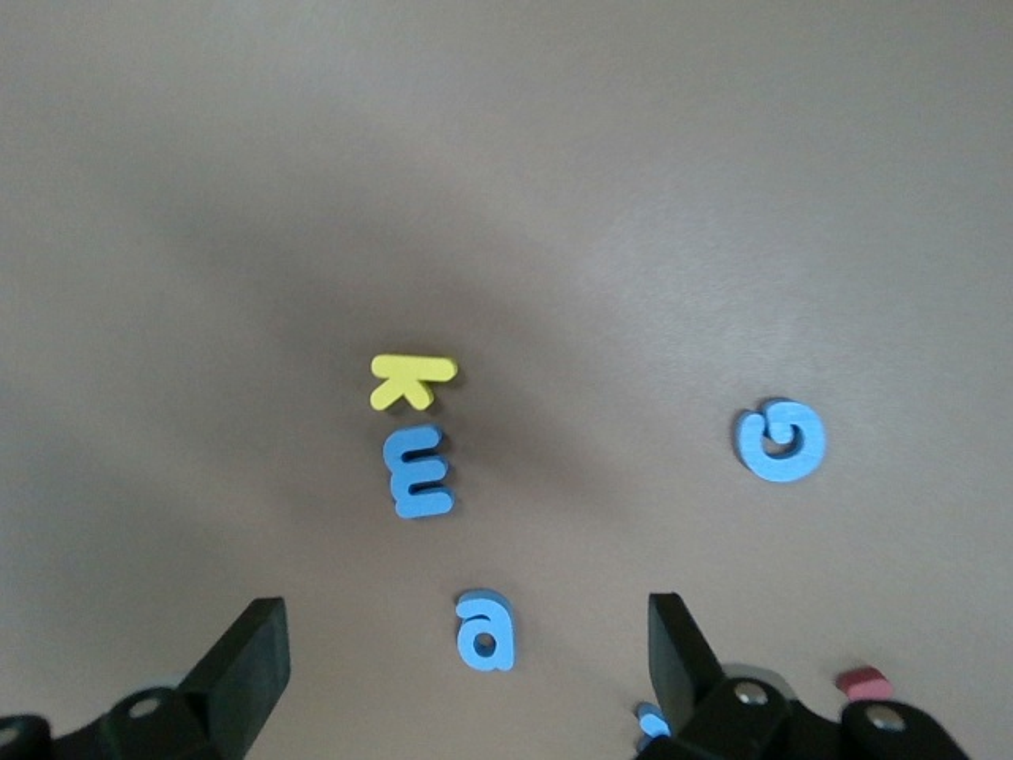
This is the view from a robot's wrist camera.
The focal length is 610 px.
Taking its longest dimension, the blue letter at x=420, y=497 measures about 37 millimeters.
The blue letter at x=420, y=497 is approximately 23 millimeters in width.
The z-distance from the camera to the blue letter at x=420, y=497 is 250 millimeters.
